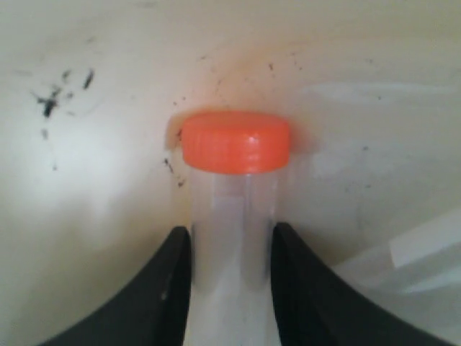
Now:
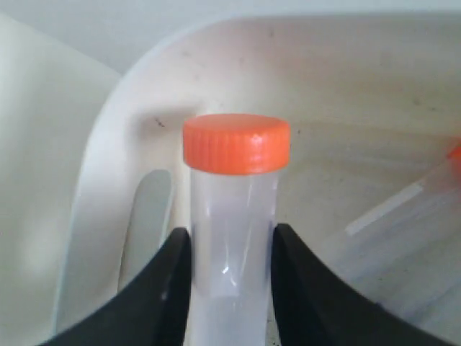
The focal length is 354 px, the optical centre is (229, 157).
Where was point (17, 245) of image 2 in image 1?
out of view
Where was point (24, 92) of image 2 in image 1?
out of view
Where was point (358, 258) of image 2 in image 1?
[394, 291]
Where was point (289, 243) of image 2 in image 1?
on the gripper
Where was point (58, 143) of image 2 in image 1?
out of view
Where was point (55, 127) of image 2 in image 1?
out of view
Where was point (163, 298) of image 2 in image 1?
on the gripper
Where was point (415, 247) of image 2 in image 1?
out of view
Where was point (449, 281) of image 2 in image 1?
out of view
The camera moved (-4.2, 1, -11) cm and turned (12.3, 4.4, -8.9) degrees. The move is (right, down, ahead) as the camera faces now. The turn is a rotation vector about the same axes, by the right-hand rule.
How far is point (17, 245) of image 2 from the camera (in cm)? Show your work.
Match in image 1: out of view, so can't triangulate
Estimated depth: about 32.6 cm
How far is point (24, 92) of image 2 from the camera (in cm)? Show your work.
Match in image 1: out of view, so can't triangulate
Estimated depth: about 33.1 cm
